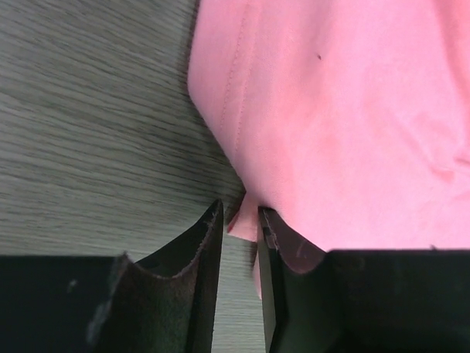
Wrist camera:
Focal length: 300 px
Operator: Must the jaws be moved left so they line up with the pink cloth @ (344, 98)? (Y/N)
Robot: N
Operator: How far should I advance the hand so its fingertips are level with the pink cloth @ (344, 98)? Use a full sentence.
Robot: Moving straight along its axis, the tool tip reaches the level of the pink cloth @ (344, 98) after 1.7 inches.
